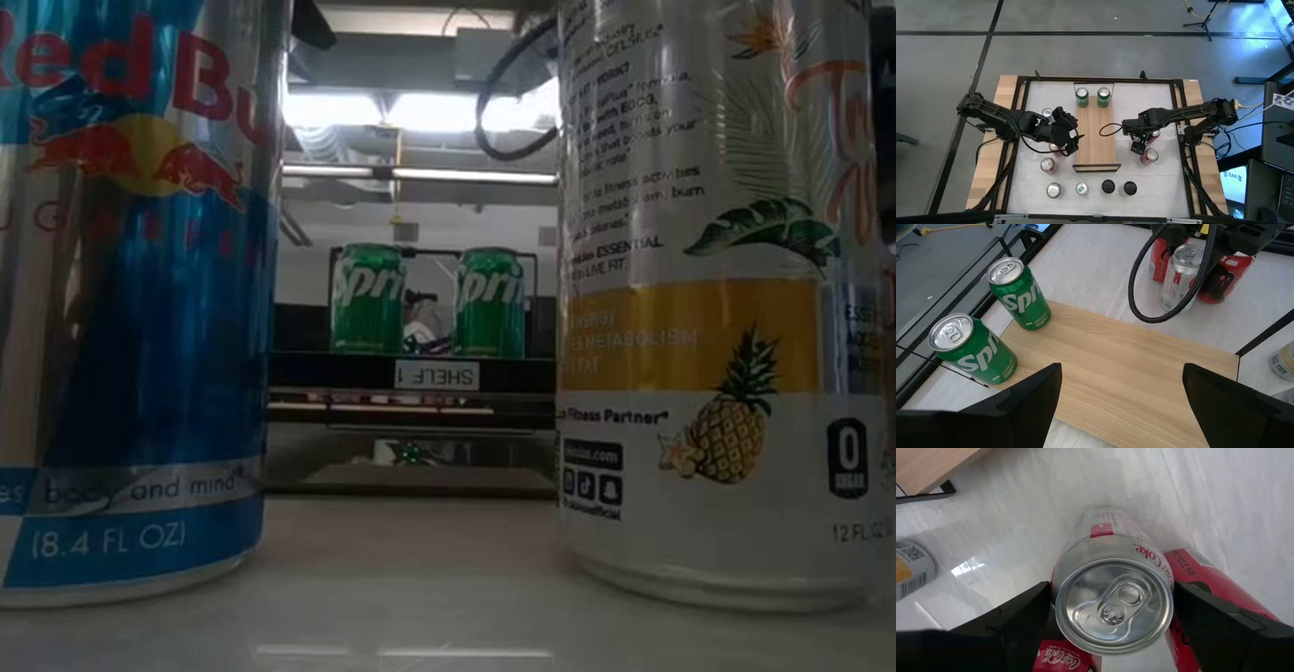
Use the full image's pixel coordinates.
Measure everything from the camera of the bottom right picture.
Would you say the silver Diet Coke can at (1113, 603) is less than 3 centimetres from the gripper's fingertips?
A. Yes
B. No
A.
